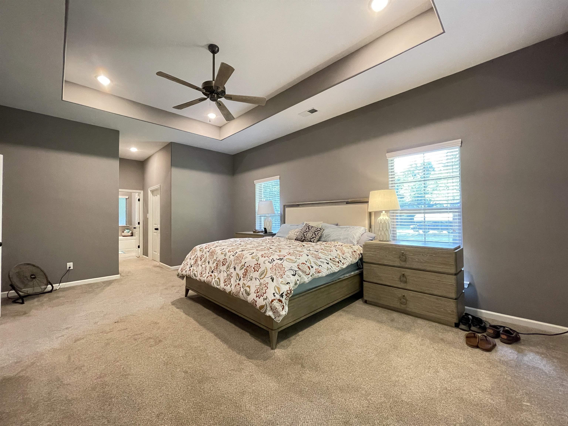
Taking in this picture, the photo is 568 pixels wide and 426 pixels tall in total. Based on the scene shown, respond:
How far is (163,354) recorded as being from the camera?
1.92 metres

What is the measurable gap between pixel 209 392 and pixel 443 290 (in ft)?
7.40

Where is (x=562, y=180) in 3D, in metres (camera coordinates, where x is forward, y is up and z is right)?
(2.22, 0.30, 2.59)

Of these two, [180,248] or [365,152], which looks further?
[180,248]

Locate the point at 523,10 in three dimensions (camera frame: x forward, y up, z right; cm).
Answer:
(198, 168, 199)

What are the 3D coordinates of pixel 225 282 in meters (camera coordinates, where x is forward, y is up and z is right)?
(2.41, -0.71, -0.59)

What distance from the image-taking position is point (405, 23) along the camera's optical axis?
2.37 metres

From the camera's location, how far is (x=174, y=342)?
6.91 ft

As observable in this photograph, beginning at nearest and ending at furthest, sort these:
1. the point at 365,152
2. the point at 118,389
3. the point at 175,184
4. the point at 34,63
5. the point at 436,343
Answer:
the point at 118,389 < the point at 436,343 < the point at 34,63 < the point at 365,152 < the point at 175,184

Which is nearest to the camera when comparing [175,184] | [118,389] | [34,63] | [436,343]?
[118,389]

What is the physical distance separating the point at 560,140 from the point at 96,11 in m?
4.46

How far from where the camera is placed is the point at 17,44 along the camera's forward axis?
2.24 metres

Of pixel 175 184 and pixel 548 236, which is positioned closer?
pixel 548 236

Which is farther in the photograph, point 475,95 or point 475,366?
point 475,95

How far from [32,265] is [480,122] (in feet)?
20.2

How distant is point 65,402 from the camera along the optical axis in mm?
1424

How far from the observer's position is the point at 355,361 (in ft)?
5.89

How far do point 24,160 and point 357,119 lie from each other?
201 inches

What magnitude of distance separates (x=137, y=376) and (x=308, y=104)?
3600 mm

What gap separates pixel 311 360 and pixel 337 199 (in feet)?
8.70

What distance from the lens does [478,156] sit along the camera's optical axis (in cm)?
266

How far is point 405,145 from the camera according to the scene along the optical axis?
3.21 metres

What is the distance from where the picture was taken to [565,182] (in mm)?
2205
